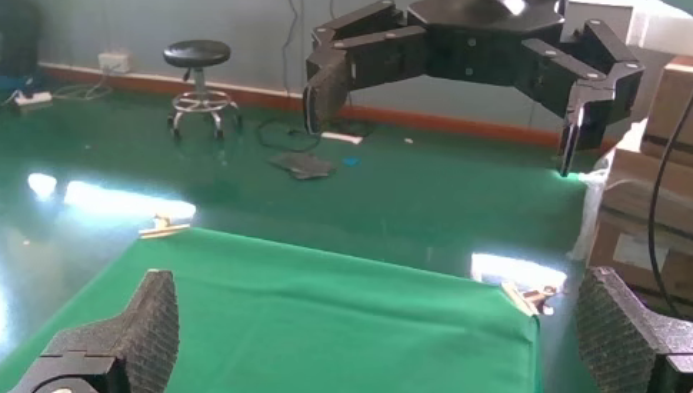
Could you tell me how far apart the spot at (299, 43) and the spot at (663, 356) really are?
343.0 cm

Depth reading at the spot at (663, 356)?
11.5 cm

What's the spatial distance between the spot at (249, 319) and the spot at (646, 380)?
68.9 cm

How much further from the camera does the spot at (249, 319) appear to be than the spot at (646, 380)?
65.4 cm

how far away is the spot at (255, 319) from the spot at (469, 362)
26.9 cm

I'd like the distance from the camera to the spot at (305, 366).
70.3 cm

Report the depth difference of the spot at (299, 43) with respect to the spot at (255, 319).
265.3 cm

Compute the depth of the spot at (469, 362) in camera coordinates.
72.2 cm

